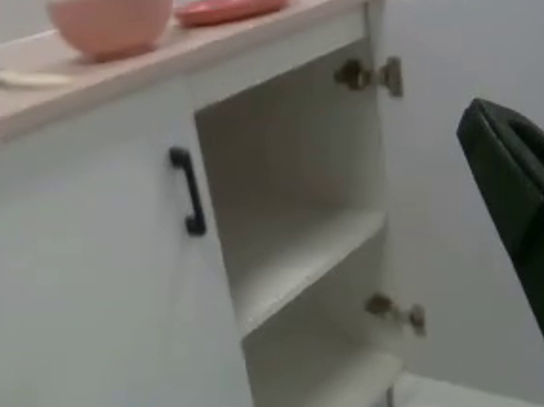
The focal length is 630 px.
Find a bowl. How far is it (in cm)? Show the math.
Position in the image: (109, 19)
Edges: (61, 35), (170, 10)
Span in pixels = √((170 − 61)² + (35 − 10)²) = 112 px
Real span ≈ 12.6 cm
Distance from the camera = focal length × real span ÷ span in pixels = 630 × 12.6 ÷ 112 = 70.9 cm
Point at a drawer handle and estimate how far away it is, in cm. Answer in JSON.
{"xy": [181, 160], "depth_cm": 68.5}
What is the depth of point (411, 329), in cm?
104.6
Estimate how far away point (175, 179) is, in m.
0.694
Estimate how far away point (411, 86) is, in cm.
90.6
